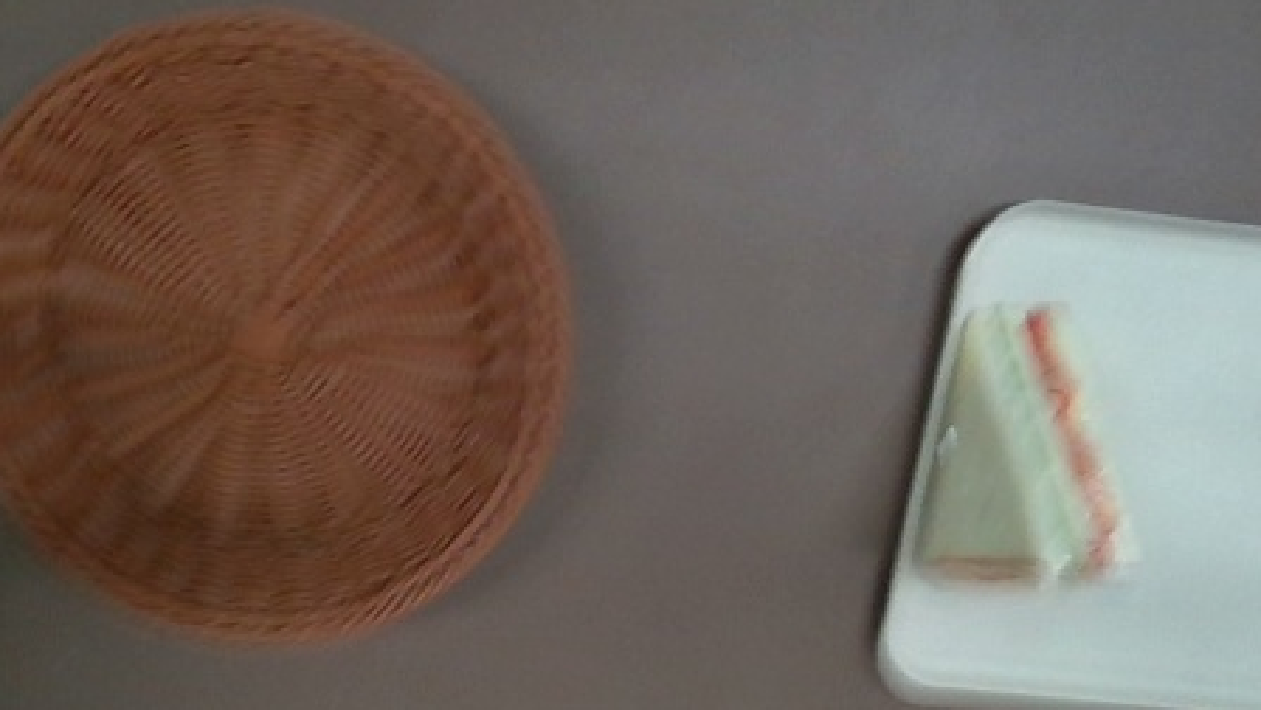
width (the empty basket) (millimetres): 290
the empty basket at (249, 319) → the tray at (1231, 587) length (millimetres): 552
